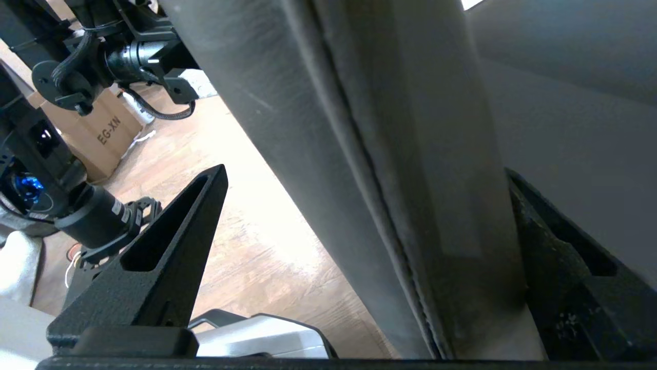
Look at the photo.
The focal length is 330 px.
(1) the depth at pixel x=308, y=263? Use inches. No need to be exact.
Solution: It's about 37 in away.
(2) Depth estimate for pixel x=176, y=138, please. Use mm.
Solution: Around 1906 mm.
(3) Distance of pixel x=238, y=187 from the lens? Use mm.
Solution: The depth is 1332 mm.
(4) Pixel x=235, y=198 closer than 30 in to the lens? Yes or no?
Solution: no
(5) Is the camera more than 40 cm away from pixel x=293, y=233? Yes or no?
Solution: yes
